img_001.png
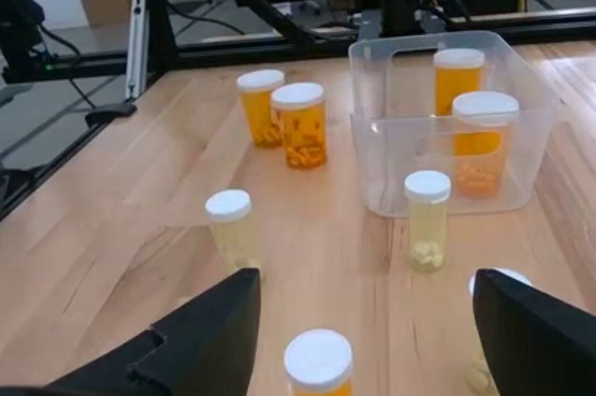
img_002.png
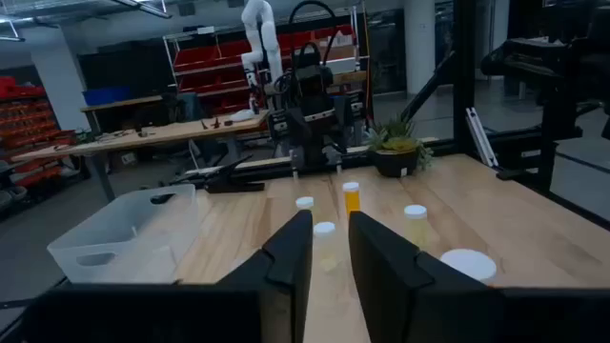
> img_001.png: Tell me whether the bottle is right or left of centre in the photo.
Right
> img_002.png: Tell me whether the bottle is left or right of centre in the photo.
Right
